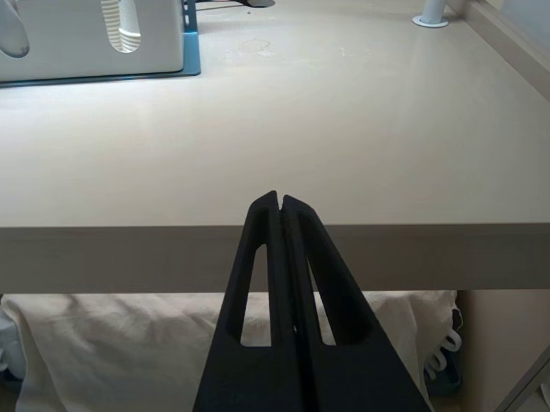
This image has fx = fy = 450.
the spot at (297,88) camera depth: 59 centimetres.
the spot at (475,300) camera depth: 73 centimetres.
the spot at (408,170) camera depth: 46 centimetres.
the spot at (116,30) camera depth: 57 centimetres.
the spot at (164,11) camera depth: 56 centimetres.
